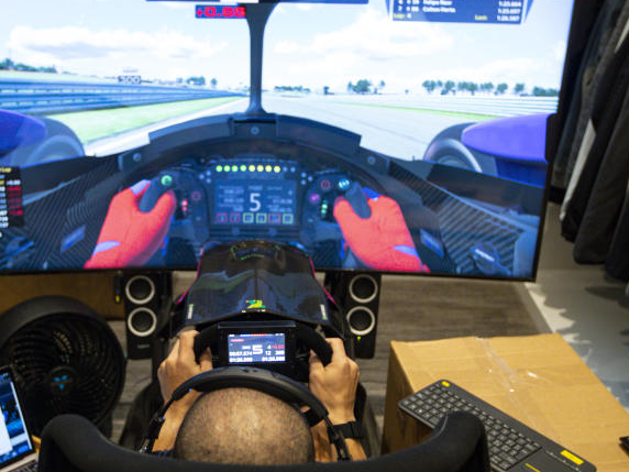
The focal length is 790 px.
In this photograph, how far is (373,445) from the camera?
2190 millimetres

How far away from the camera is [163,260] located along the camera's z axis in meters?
2.36

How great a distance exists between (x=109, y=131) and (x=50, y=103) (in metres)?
0.18

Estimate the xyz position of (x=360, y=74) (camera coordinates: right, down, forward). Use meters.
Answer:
(0.12, -0.44, 2.19)

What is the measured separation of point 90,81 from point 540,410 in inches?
56.8

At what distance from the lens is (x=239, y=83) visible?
7.16ft

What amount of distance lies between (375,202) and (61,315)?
970 millimetres

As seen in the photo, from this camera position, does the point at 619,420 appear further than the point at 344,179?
No

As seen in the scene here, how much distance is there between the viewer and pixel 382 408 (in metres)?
2.88

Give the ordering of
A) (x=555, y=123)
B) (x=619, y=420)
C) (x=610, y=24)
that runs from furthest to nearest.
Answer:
(x=610, y=24) > (x=555, y=123) > (x=619, y=420)

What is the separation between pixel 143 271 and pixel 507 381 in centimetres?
109

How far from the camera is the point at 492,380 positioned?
203cm

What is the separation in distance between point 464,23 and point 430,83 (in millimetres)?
173

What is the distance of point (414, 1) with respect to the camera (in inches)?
84.4

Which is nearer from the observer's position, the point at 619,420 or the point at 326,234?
the point at 619,420

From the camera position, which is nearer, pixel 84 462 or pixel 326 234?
pixel 84 462

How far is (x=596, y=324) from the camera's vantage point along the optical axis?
3.47 metres

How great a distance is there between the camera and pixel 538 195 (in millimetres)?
2309

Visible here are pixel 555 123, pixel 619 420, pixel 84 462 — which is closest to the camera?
pixel 84 462

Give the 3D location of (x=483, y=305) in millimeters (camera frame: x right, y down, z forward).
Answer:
(785, 326, 3765)

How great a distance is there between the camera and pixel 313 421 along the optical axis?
1425 mm

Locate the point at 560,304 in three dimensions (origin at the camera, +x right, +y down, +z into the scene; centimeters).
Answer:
(109, 31, 363)

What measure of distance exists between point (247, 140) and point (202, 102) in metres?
0.16
